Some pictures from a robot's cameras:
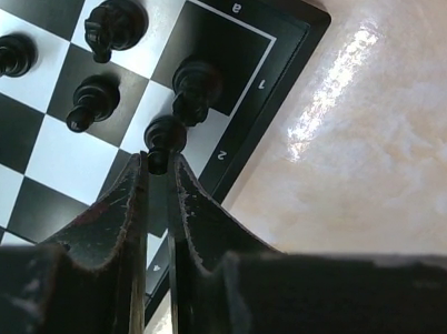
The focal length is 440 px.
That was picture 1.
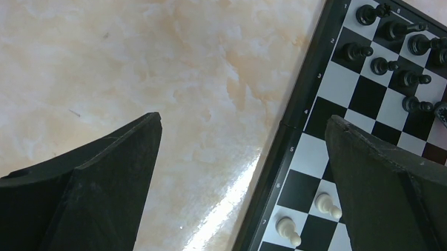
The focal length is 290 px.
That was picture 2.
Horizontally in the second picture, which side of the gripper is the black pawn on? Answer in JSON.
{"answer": "right"}

